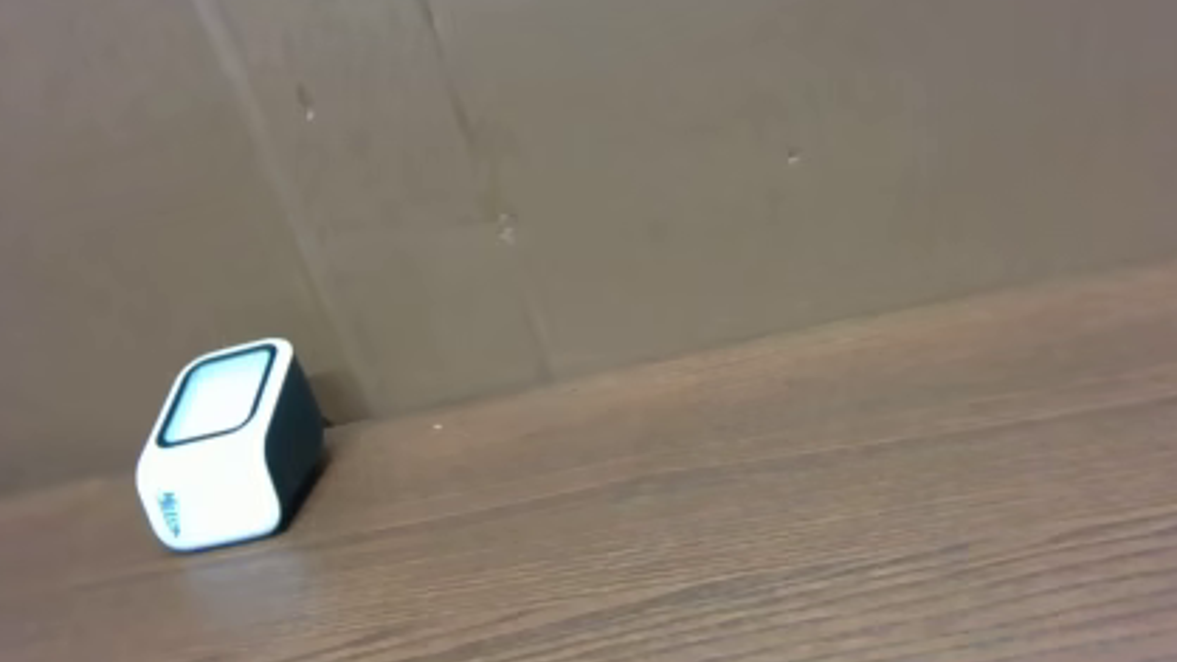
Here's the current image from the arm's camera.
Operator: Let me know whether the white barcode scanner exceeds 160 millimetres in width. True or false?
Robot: false
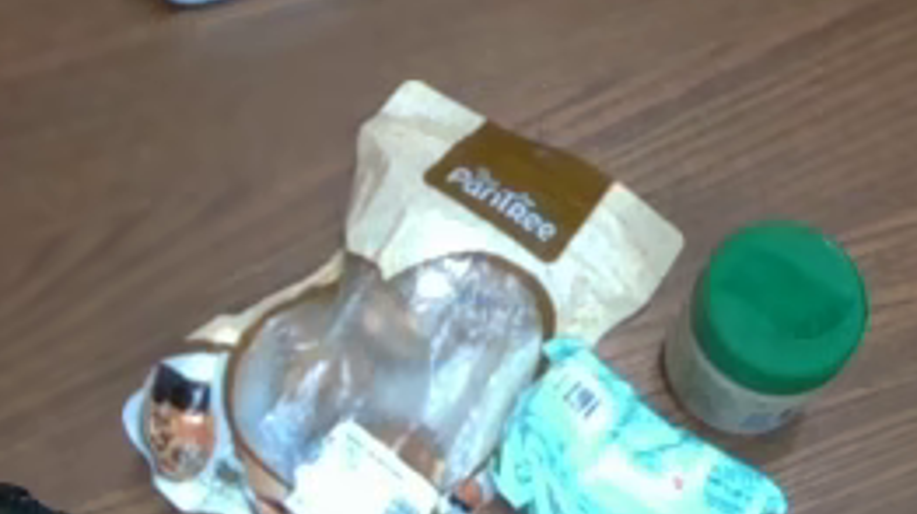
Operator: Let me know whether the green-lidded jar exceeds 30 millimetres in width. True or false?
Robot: true
